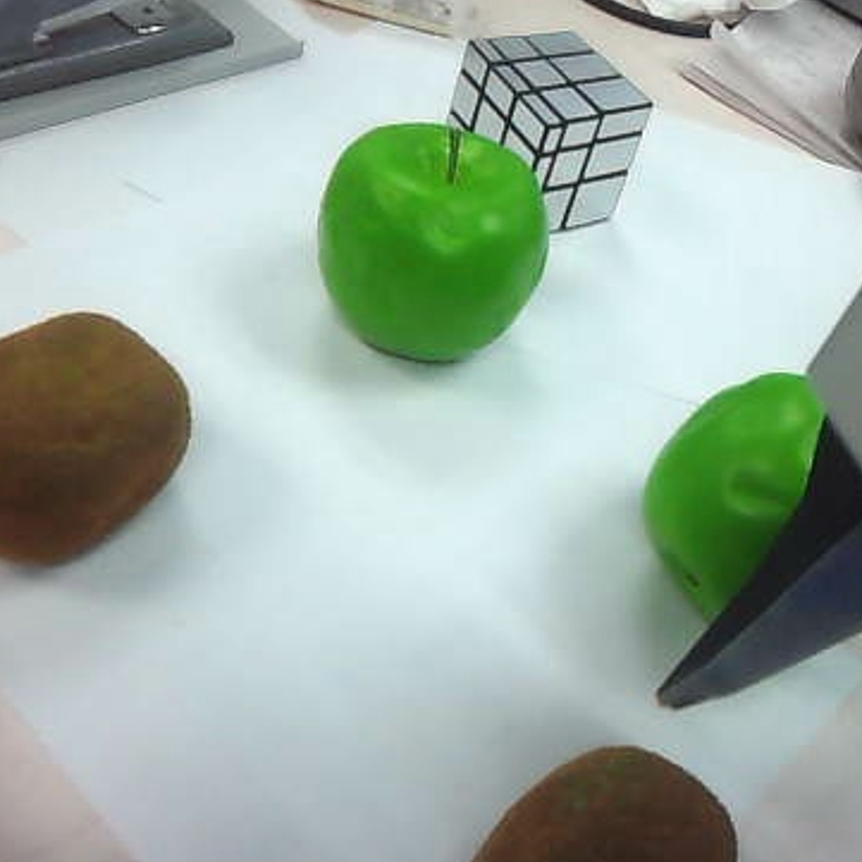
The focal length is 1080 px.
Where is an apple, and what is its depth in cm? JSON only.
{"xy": [433, 220], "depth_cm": 34.1}
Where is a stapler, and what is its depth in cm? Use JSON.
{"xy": [84, 5], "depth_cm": 42.0}
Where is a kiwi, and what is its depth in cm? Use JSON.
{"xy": [51, 433], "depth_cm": 27.2}
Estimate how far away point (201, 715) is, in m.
0.286
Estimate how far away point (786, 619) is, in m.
0.255
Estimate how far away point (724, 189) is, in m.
0.527
